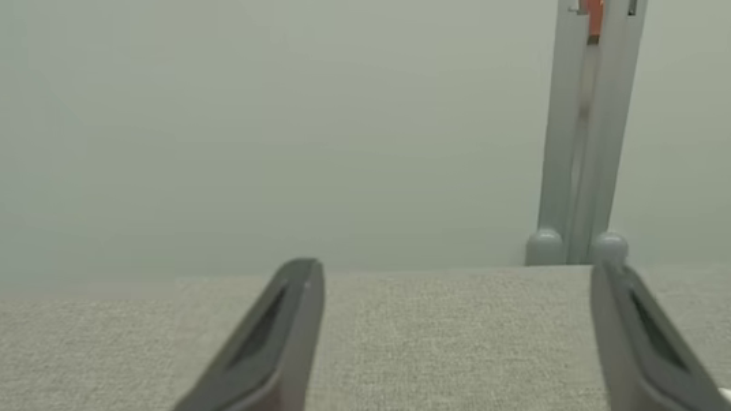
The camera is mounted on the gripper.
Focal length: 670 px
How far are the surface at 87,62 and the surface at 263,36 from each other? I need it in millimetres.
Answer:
160 millimetres
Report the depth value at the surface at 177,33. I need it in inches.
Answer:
24.5 inches
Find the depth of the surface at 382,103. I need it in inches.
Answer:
25.4 inches
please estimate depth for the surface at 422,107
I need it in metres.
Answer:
0.644 metres
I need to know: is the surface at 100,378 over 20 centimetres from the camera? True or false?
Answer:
true
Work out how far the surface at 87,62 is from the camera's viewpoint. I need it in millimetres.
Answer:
635 millimetres
